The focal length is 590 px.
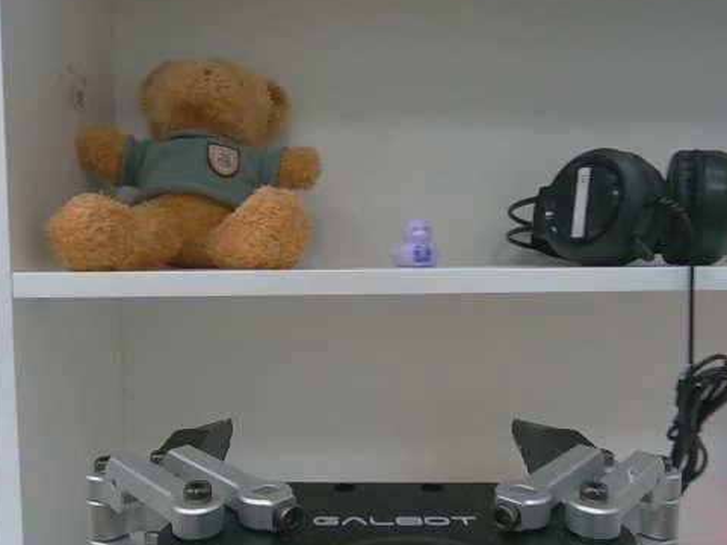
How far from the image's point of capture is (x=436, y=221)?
0.683 metres

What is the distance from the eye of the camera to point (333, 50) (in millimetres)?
666

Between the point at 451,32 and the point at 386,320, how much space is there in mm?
333

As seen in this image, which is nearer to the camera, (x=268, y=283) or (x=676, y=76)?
(x=268, y=283)

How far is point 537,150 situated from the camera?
2.263ft

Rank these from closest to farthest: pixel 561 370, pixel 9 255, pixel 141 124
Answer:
pixel 9 255 < pixel 141 124 < pixel 561 370

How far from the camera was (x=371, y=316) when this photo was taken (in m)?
0.679

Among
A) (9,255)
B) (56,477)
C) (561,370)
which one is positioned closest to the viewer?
(9,255)

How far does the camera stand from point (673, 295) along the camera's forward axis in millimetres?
710

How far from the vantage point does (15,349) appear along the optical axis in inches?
16.59

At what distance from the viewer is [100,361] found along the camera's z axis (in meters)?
0.589

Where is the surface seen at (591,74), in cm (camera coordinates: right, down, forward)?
(26.0, -22.6, 69.2)

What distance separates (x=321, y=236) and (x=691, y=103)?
456 millimetres

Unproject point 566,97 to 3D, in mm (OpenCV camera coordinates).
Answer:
(231, -200, 690)

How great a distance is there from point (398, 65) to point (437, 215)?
0.173 meters

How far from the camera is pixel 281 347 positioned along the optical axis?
67.2 centimetres

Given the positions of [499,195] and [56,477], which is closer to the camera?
[56,477]

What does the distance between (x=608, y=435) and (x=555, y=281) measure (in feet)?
1.151

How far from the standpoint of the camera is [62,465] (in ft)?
1.613

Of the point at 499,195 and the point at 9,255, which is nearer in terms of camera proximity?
the point at 9,255

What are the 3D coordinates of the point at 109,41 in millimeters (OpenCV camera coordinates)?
(-273, -249, 637)

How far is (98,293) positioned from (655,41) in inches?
25.81

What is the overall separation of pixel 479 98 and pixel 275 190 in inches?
12.31
